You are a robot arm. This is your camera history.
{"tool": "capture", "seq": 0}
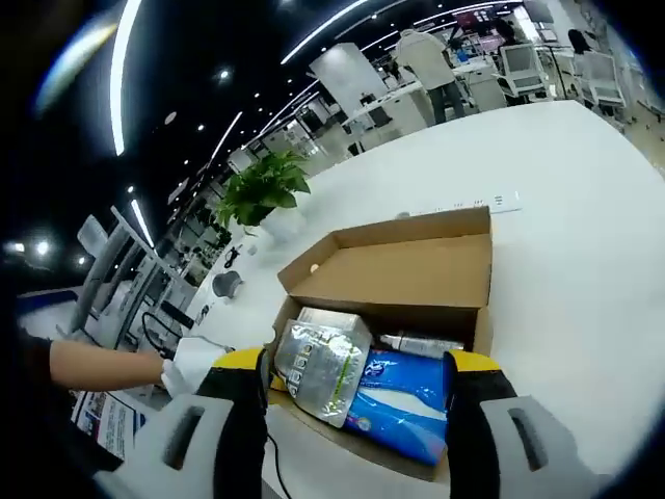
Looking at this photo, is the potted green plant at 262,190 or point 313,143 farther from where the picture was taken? Point 313,143
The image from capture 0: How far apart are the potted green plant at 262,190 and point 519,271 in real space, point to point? 0.70 m
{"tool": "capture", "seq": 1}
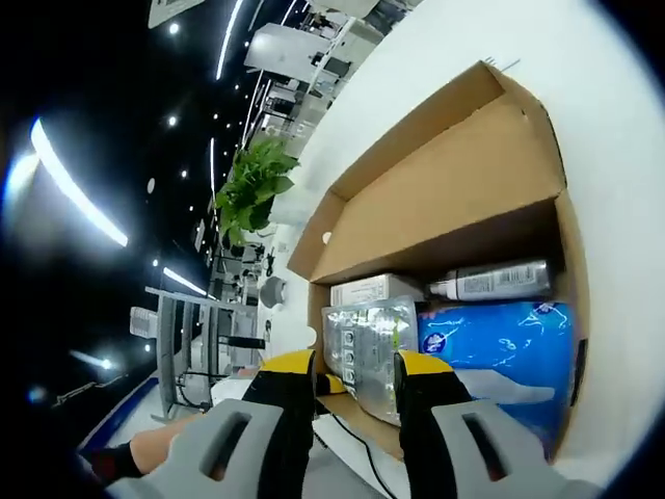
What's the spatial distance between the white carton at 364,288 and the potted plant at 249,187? 0.53 m
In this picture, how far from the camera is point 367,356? 0.20 m
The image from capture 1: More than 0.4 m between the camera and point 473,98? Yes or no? No
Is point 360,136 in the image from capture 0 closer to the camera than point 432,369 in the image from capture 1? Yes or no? No
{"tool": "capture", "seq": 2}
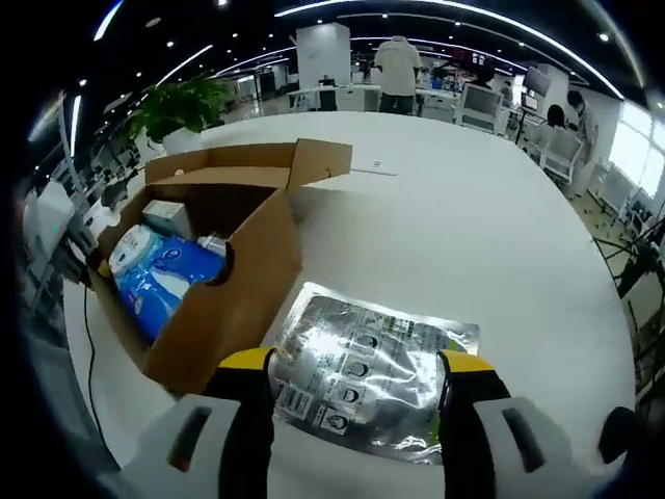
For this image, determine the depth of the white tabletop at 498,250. 0.22 m
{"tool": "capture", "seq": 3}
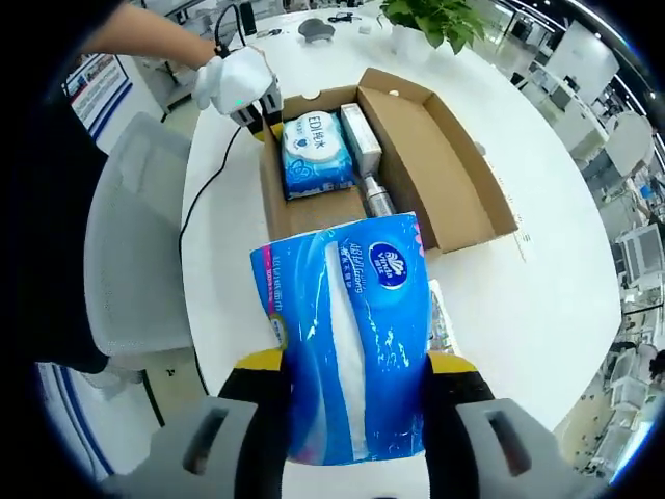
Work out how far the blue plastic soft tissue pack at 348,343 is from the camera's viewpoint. 0.08 m
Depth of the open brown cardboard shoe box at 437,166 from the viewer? 0.26 m
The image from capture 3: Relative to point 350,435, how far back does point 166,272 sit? 0.18 m
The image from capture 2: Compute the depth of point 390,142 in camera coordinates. 0.47 m
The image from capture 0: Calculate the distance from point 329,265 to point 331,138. 5.81 m
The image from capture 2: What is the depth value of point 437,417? 0.11 m
